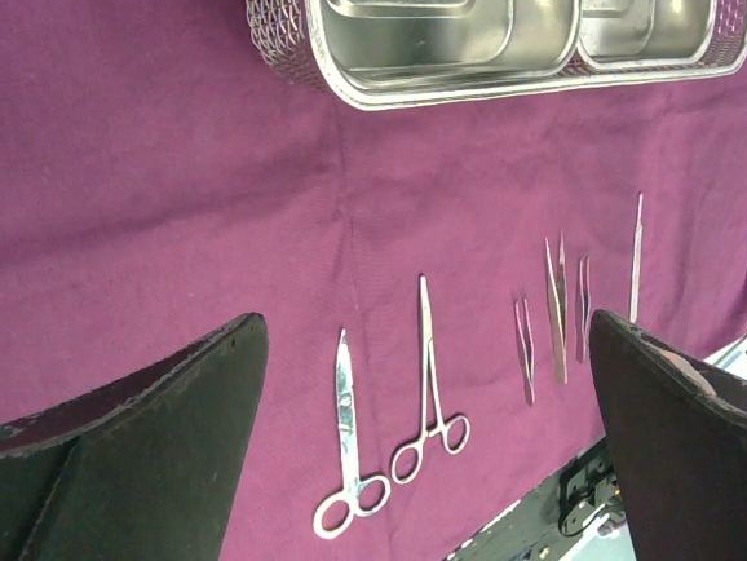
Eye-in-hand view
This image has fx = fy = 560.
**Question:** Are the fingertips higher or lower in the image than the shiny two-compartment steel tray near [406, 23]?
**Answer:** Lower.

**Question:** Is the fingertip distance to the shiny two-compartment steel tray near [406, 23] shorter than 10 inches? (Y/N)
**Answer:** Y.

